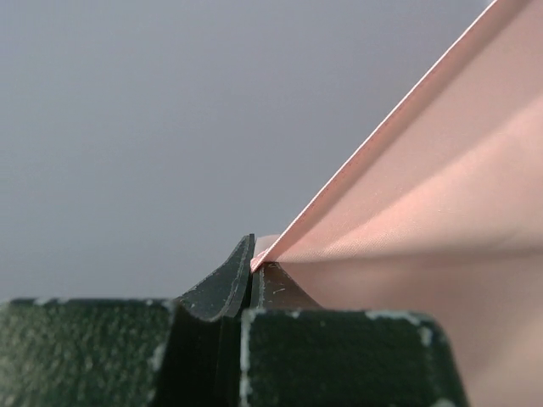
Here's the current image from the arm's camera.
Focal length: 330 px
Input: What's farther from the viewpoint: the point at (424, 47) or the point at (95, 267)?
[A] the point at (424, 47) [B] the point at (95, 267)
Output: A
Input: What's farther from the viewpoint: the point at (87, 212) or the point at (185, 387)?
[A] the point at (185, 387) [B] the point at (87, 212)
Output: B
Input: What's farther from the viewpoint: the point at (311, 391) or the point at (104, 241)?
[A] the point at (311, 391) [B] the point at (104, 241)
Output: B
Input: what is distance of the point at (299, 35) to the camera
[A] 21.9 inches [B] 11.2 inches
Output: A
